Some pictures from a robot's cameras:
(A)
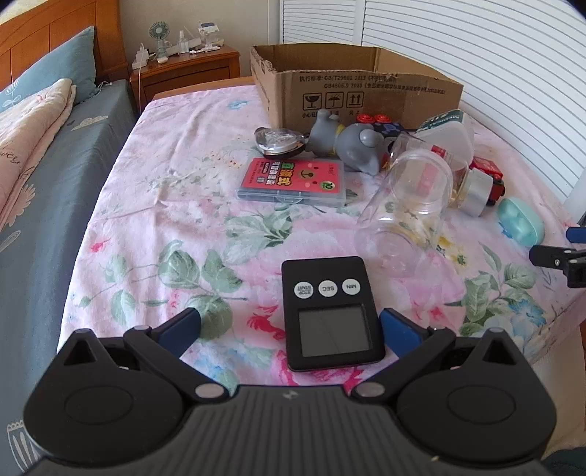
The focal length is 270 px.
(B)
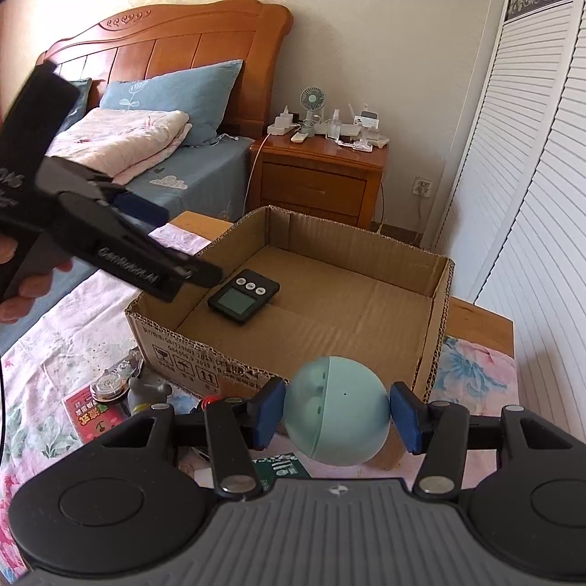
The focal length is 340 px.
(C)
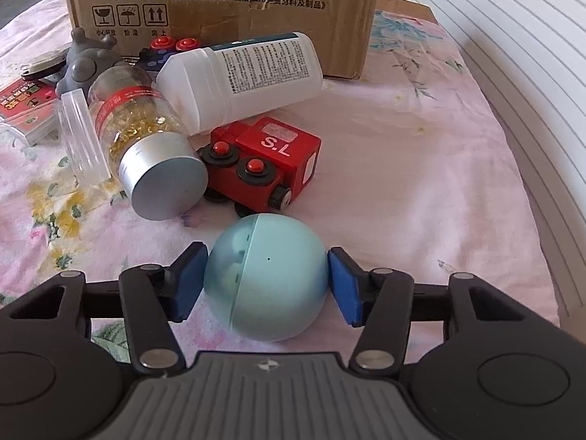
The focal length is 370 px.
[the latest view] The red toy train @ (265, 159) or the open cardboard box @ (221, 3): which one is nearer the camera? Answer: The red toy train is closer.
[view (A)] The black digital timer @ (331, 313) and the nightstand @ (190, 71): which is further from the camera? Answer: The nightstand lies farther out.
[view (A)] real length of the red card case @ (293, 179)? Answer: Roughly 3.3 in at its longest.
